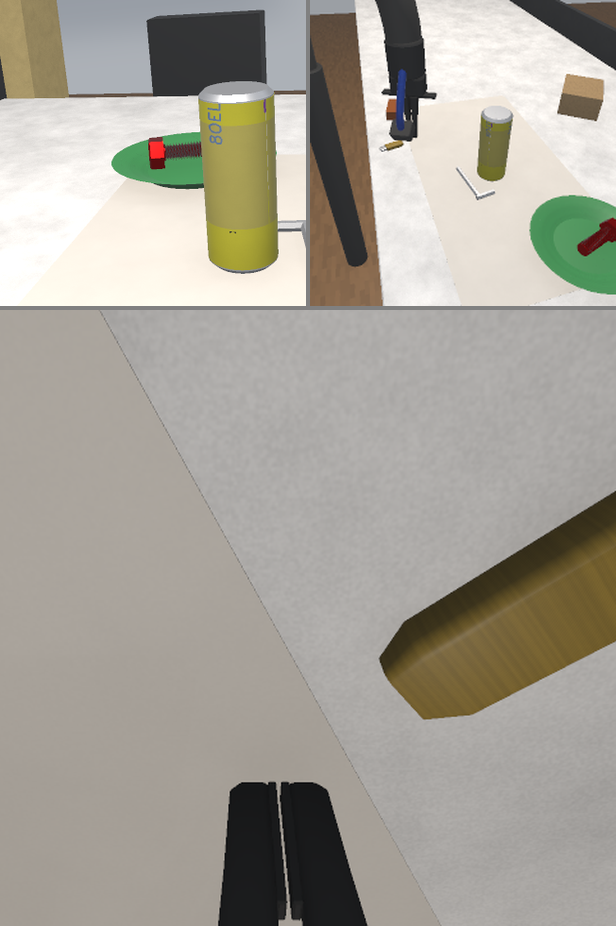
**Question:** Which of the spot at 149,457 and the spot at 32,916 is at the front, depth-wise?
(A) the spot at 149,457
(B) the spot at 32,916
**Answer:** (A)

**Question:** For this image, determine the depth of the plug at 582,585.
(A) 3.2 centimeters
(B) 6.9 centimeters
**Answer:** (B)

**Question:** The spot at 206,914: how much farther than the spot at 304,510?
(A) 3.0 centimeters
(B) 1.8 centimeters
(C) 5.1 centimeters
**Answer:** (C)

